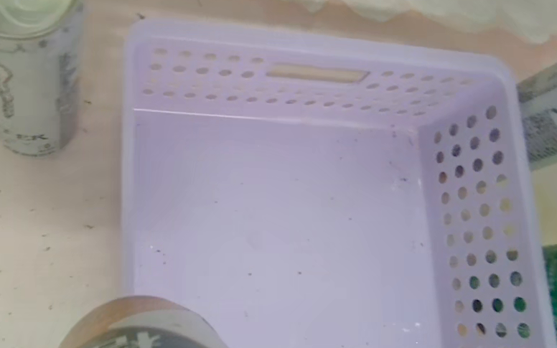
**Estimate the distance between the camera and the spot at pixel <554, 213>. Reply in plain English.**
Looks like 46.7 centimetres.

**I need the actual distance from the spot at pixel <427, 33> to the spot at pixel <213, 123>, not the on-screen one. Reply in plain English.**
Estimated: 21.5 centimetres.

**The spot at pixel <213, 123> is how far from the camera? Reply in plain English.**
It's about 35.6 centimetres away.

**Q: distance between the spot at pixel <22, 99> and the spot at pixel <554, 213>? Reply in plain English.**
Just about 43.2 centimetres.

